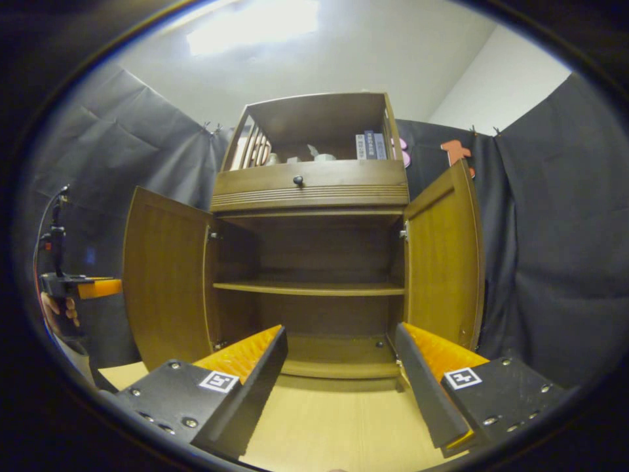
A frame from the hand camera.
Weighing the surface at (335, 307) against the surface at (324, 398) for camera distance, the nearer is the surface at (324, 398).
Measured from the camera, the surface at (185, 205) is 17.9 in away.
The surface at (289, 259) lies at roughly 34.9 in from the camera.
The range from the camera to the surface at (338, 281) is 33.1 in.
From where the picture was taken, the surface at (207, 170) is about 39.8 in away.
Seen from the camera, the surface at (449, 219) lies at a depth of 10.6 in.
